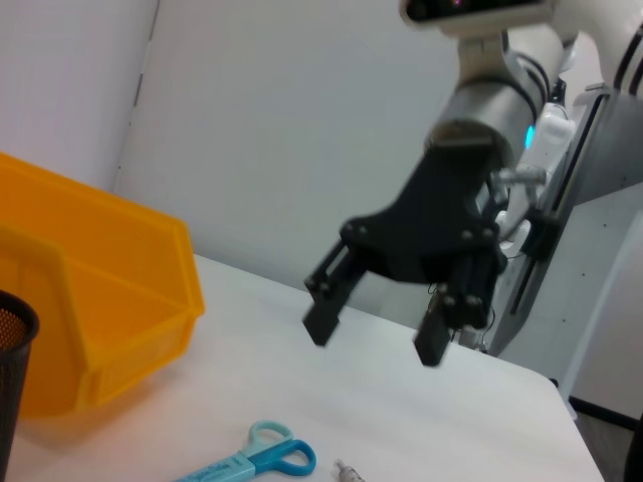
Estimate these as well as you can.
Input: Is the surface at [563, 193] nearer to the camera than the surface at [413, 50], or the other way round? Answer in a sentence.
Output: The closer one is the surface at [413, 50].
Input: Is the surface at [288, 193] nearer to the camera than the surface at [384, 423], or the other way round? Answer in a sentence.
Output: The closer one is the surface at [384, 423].
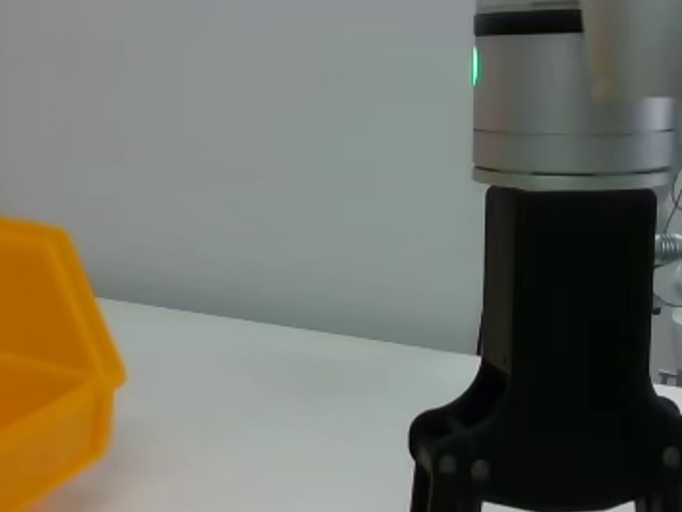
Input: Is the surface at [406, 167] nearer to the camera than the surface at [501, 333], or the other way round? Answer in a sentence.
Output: The closer one is the surface at [501, 333].
